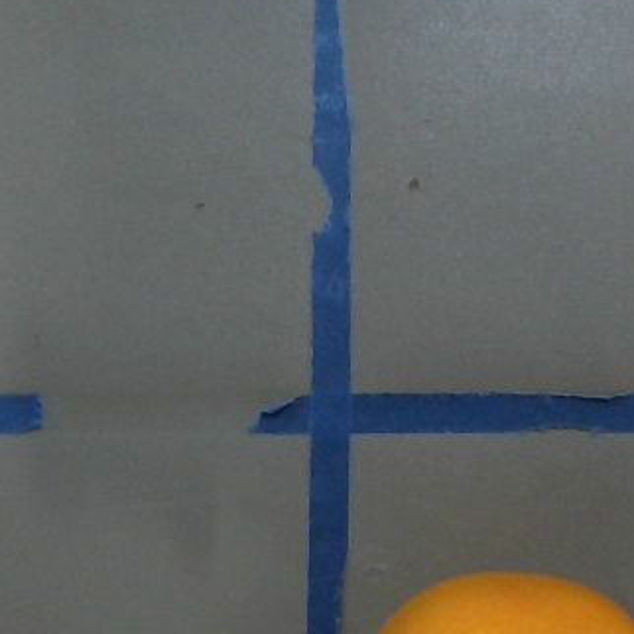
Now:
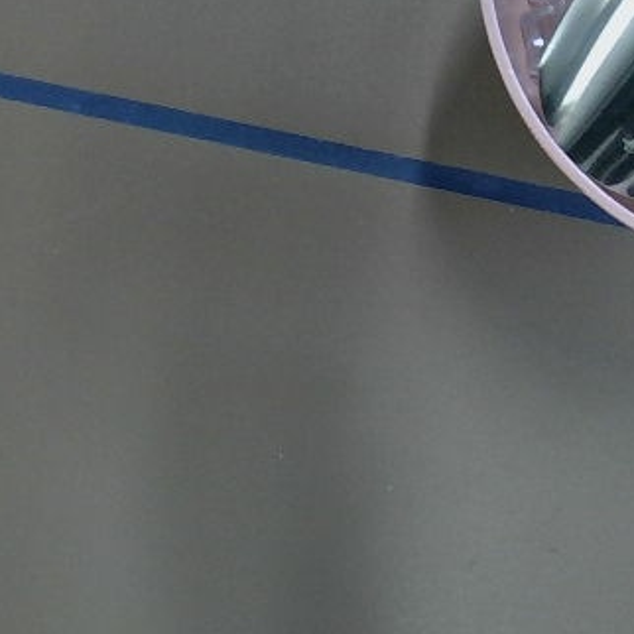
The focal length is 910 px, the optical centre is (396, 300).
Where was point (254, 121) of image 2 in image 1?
out of view
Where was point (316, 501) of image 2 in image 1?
out of view
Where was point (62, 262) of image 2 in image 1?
out of view
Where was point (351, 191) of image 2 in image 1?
out of view
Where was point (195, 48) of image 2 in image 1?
out of view
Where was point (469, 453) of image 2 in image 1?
out of view
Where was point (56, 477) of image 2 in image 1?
out of view
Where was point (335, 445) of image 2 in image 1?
out of view
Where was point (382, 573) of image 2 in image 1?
out of view
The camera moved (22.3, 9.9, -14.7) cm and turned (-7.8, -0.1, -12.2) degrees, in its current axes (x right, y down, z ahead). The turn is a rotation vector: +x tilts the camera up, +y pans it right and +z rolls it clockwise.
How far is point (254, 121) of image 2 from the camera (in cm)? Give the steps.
Match in image 1: out of view, so can't triangulate
Estimated depth ~ 37.0 cm
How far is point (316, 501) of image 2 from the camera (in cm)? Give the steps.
Match in image 1: out of view, so can't triangulate
Estimated depth ~ 37.5 cm
